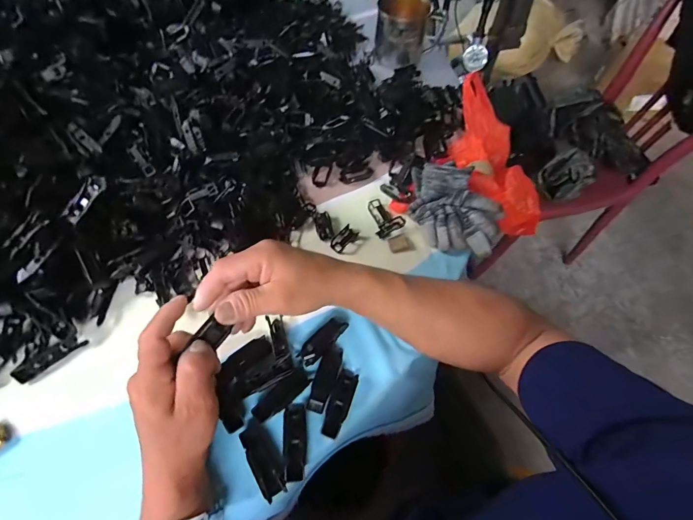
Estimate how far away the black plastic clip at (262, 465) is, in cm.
34.6
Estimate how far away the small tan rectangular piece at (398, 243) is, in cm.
46.6
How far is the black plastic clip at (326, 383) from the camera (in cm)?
38.7
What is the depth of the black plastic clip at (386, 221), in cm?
47.9
